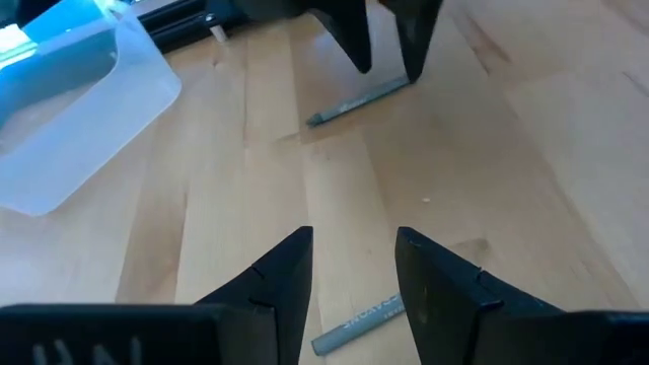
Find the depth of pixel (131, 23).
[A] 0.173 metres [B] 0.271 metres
B

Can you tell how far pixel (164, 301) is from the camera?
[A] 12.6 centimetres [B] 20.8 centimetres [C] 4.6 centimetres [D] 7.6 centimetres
B

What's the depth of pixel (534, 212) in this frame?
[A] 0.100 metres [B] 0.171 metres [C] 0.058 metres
B

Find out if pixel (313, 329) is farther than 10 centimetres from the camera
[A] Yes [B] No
A

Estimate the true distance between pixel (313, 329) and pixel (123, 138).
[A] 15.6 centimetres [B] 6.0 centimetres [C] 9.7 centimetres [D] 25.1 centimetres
D

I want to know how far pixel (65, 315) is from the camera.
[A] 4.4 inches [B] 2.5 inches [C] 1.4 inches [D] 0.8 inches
C

